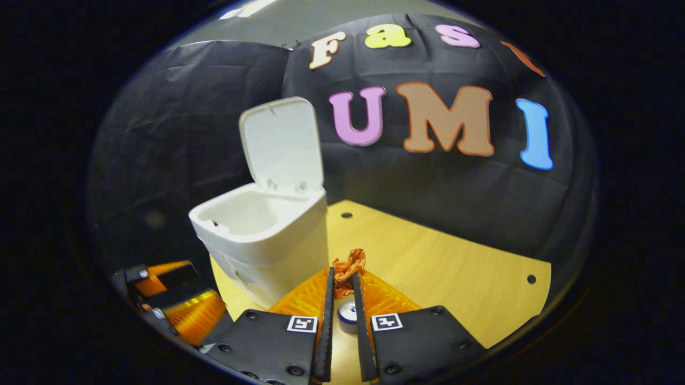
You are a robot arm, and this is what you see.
How far do you reckon the table seen at (455, 267) is from the open bin seen at (267, 235)?
Answer:
21.5 inches
Depth difference? the table seen at (455, 267) vs. the open bin seen at (267, 235).
Answer:
10.6 inches
Can you tell how far the pop can seen at (348, 315) is from the camera?
Answer:
9.1 inches
Please tell me the depth of the point at (423, 114) as seen from the camera.
Answer:
21.4 inches
Tell me which of the point at (211, 176) and the point at (382, 236) is more distant from the lens.
Answer:
the point at (211, 176)
